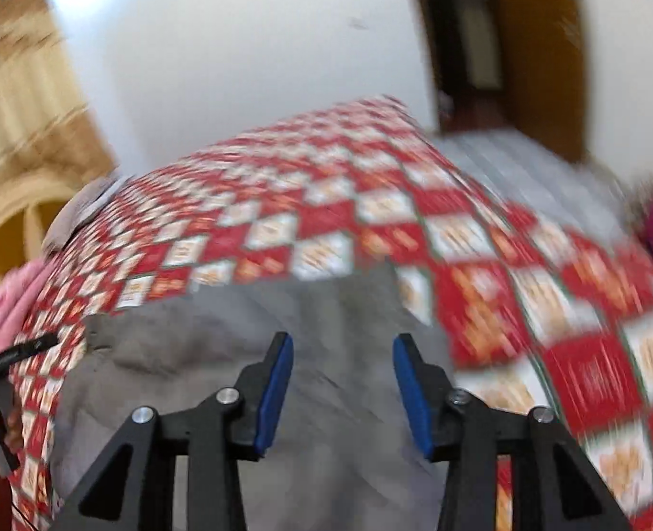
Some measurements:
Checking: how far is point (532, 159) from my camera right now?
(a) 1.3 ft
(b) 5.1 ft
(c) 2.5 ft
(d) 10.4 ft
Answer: (b) 5.1 ft
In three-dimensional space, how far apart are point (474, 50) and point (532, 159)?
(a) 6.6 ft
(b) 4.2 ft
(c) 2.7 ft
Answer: (a) 6.6 ft
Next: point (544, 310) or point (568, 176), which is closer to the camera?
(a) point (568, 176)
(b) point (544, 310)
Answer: (b) point (544, 310)
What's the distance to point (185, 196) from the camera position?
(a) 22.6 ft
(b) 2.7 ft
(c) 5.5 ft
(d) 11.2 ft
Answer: (b) 2.7 ft
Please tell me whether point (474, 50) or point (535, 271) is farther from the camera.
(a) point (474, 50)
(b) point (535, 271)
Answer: (a) point (474, 50)
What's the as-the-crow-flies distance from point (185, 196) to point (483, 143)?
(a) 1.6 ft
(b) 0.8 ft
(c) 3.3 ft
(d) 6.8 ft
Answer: (d) 6.8 ft
